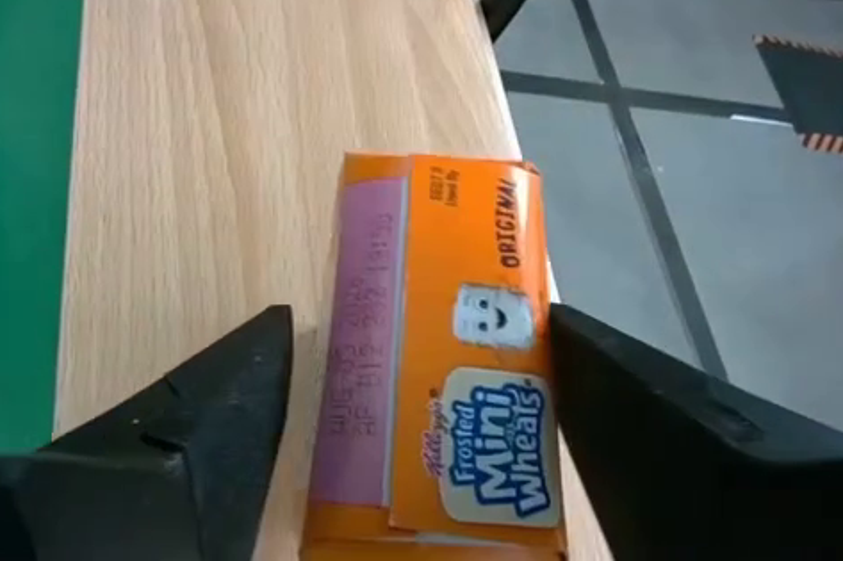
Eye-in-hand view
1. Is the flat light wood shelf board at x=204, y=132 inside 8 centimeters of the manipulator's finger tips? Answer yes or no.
no
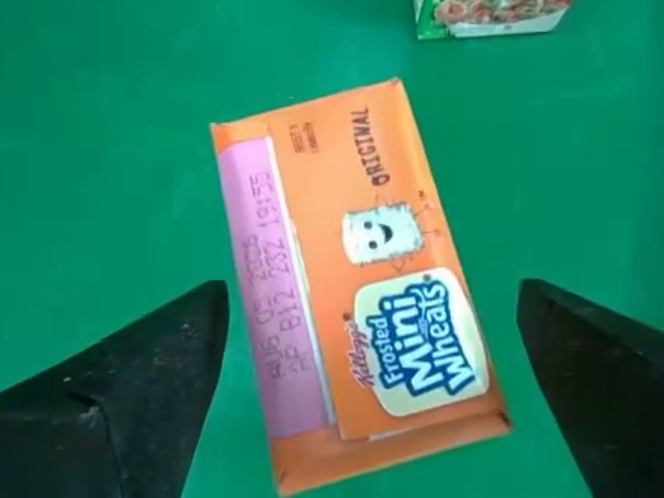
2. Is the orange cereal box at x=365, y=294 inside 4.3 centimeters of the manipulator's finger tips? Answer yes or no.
yes
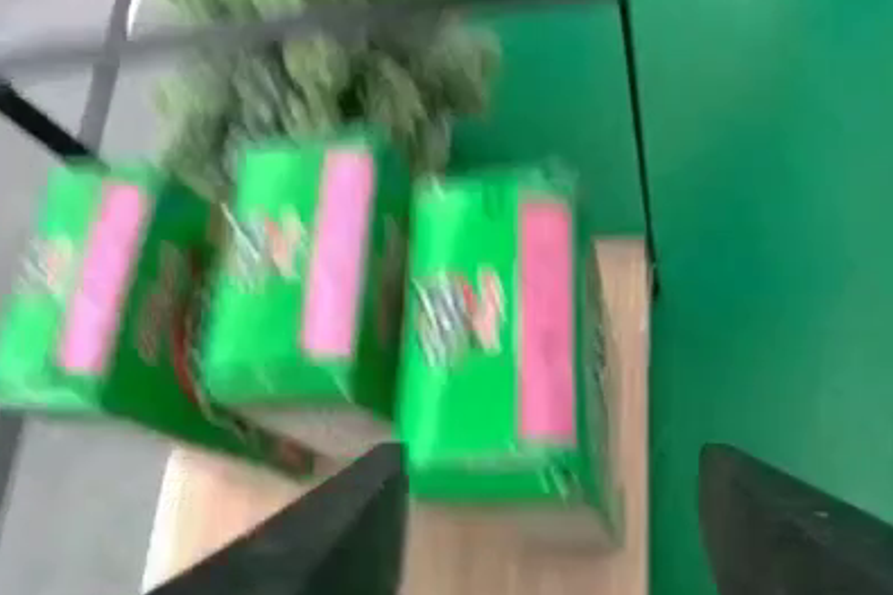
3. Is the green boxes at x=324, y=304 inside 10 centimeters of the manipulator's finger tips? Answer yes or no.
yes
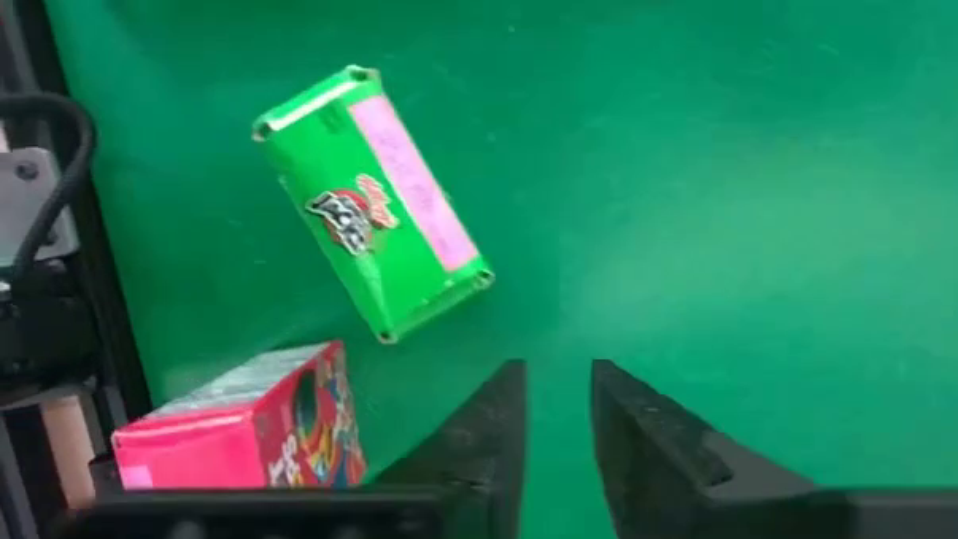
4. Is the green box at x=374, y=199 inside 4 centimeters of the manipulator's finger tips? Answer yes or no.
no
